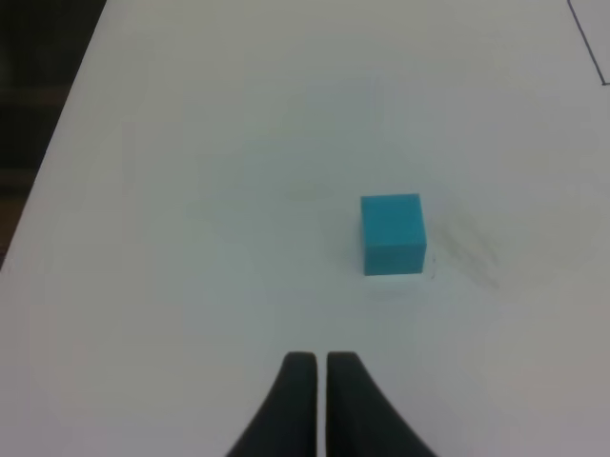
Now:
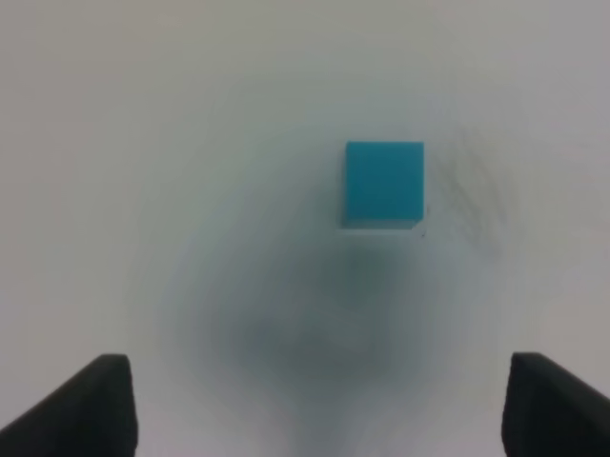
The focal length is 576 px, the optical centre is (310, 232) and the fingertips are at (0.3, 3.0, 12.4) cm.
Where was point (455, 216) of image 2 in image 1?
[456, 262]
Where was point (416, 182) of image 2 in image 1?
[418, 218]
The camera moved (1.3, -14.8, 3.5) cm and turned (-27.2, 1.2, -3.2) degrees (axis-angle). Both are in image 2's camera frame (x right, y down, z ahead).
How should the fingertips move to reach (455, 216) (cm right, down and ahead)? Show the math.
In image 1: (456, 262)
Lens distortion: small
With the camera's turn undone = (456, 262) rotated by (27.2, -1.2, 3.2) degrees = (462, -17)
Shift in y = -17 - 216 = -233 px
Pixels from centre = -17 - 232 = -249 px
Depth = (focal length · move down - pixels from centre · move ahead) / shift = (576 · (-14.8) - (-249) · 3.5) / (-233) = (-8524.8 - (-871.5)) / (-233) = -7653.3 / (-233) = 32.8 cm
Right of the camera = (x - centre x) · depth / focal length = (455 - 310) · 32.8 / 576 = 8.3 cm
Down from the camera = (y - centre y) · depth / focal length = (216 - 232) · 32.8 / 576 = -0.9 cm
From the fingertips = (right, down, depth) - fingertips = (8.3, -0.9, 32.8) - (0.3, 3.0, 12.4) = (8.0, -3.9, 20.4) cm
Between the fingers? no
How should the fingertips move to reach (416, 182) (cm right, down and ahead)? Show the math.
In image 1: (418, 218)
Lens distortion: small
With the camera's turn undone = (418, 218) rotated by (27.2, -1.2, 3.2) degrees = (428, -74)
Shift in y = -74 - 182 = -256 px
Pixels from centre = -74 - 232 = -306 px
Depth = (focal length · move down - pixels from centre · move ahead) / shift = (576 · (-14.8) - (-306) · 3.5) / (-256) = (-8524.8 - (-1071)) / (-256) = -7453.8 / (-256) = 29.1 cm
Right of the camera = (x - centre x) · depth / focal length = (416 - 310) · 29.1 / 576 = 5.4 cm
Down from the camera = (y - centre y) · depth / focal length = (182 - 232) · 29.1 / 576 = -2.5 cm
From the fingertips = (right, down, depth) - fingertips = (5.4, -2.5, 29.1) - (0.3, 3.0, 12.4) = (5.1, -5.5, 16.7) cm
Between the fingers? no
